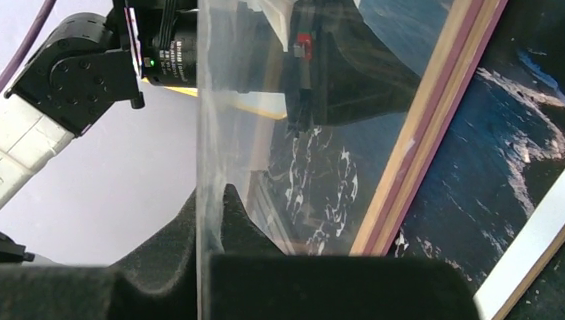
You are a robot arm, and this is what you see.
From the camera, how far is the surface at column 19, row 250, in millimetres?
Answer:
402 mm
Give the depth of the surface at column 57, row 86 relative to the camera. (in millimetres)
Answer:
271 mm
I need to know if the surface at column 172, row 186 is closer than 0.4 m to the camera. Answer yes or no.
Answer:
no
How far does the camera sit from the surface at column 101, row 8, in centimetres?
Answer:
58.6 cm
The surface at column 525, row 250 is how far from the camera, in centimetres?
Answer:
25.2 cm
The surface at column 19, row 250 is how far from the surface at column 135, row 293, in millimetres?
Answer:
442 mm
